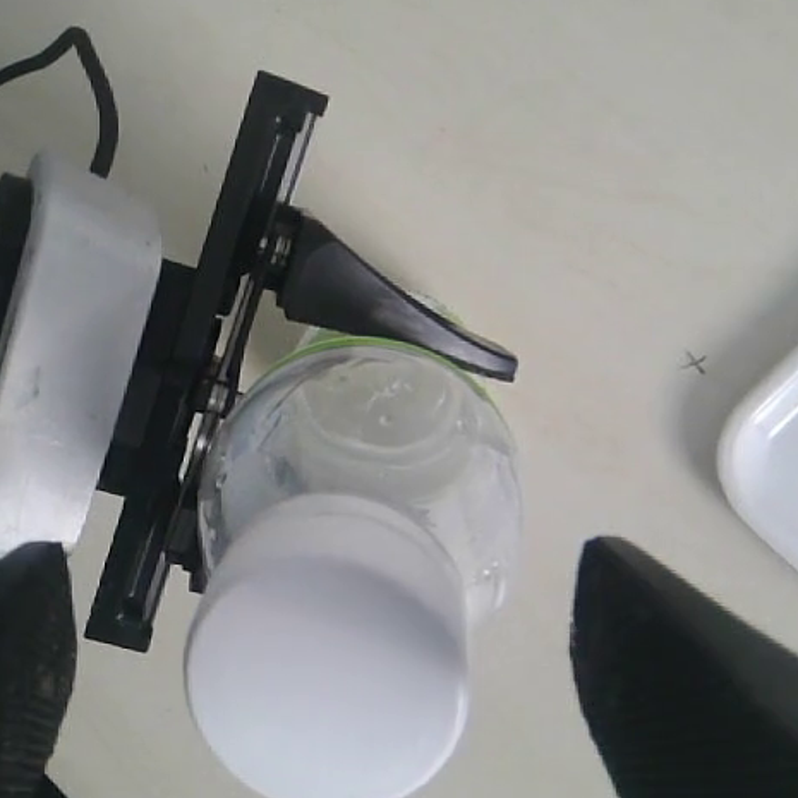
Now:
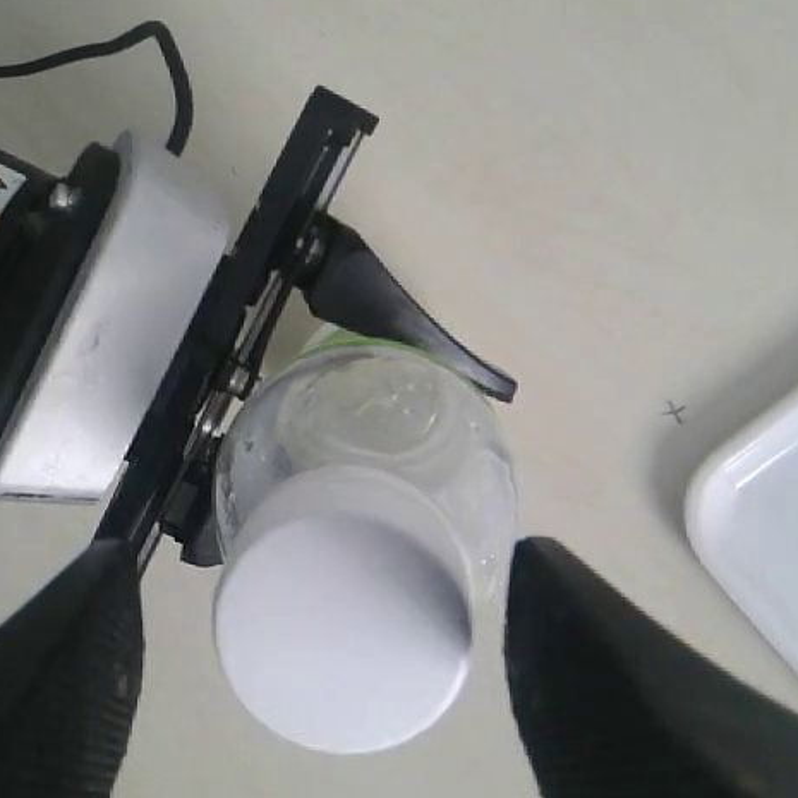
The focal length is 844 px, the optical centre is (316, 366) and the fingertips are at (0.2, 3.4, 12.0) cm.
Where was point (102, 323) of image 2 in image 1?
[37, 368]
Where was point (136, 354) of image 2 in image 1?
[83, 394]
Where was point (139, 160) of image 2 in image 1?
[49, 188]
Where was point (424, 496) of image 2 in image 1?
[408, 520]
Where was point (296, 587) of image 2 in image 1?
[269, 642]
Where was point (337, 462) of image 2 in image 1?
[316, 489]
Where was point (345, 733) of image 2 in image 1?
[342, 790]
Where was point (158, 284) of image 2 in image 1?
[93, 317]
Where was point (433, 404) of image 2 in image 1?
[432, 395]
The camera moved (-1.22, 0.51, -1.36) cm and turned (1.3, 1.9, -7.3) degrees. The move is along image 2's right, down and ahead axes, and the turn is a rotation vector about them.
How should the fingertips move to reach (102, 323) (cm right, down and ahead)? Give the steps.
Same point in image 1: (37, 368)
Lens distortion: small
Without the rotation = (37, 368) rotated by (-1.3, -1.9, 7.3) degrees = (7, 350)
Disparity in x = 7 - 102 = -95 px
Pixels from centre = 7 - 316 = -309 px
Depth = (focal length * move right - pixels from centre * move ahead) / disparity = (844 * (-1.22) - (-309) * (-1.36)) / (-95) = (-1029.68 - 420.24) / (-95) = -1449.92 / (-95) = 15.3 cm
Right of the camera = (x - centre x) * depth / focal length = (102 - 316) * 15.3 / 844 = -3.9 cm
Down from the camera = (y - centre y) * depth / focal length = (323 - 366) * 15.3 / 844 = -0.8 cm
Offset = (right, down, depth) - fingertips = (-3.9, -0.8, 15.3) - (0.2, 3.4, 12.0) = (-4.1, -4.2, 3.3) cm
Between the fingers? no
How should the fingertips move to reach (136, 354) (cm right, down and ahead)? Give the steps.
Same point in image 1: (83, 394)
Lens distortion: small
Without the rotation = (83, 394) rotated by (-1.3, -1.9, 7.3) degrees = (50, 382)
Disparity in x = 50 - 136 = -86 px
Pixels from centre = 50 - 316 = -266 px
Depth = (focal length * move right - pixels from centre * move ahead) / disparity = (844 * (-1.22) - (-266) * (-1.36)) / (-86) = (-1029.68 - 361.76) / (-86) = -1391.44 / (-86) = 16.2 cm
Right of the camera = (x - centre x) * depth / focal length = (136 - 316) * 16.2 / 844 = -3.5 cm
Down from the camera = (y - centre y) * depth / focal length = (354 - 366) * 16.2 / 844 = -0.2 cm
Offset = (right, down, depth) - fingertips = (-3.5, -0.2, 16.2) - (0.2, 3.4, 12.0) = (-3.7, -3.6, 4.2) cm
Between the fingers? no
